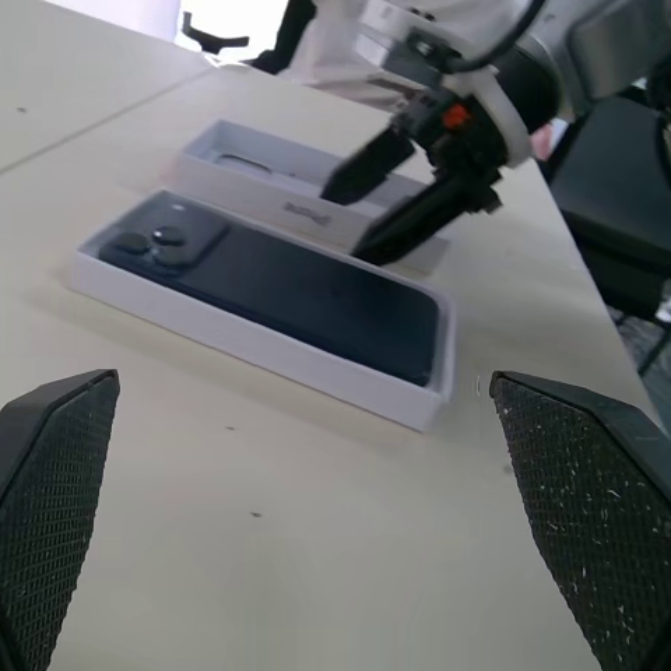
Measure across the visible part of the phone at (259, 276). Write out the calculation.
Real size ≈ 15.9 cm
Endpoints: (120, 221), (433, 345)
Apparent size = √((433 − 120)² + (345 − 221)²) = 337 px
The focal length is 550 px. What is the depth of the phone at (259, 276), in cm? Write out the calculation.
Depth = focal length × real size ÷ apparent size = 550 × 15.9 ÷ 337 = 25.9 cm
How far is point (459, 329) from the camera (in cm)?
30.3
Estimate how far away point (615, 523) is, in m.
0.068
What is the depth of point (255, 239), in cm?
28.9
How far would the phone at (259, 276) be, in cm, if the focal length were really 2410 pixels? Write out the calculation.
Depth = focal length × real size ÷ apparent size = 2410 × 15.9 ÷ 337 = 113.7 cm
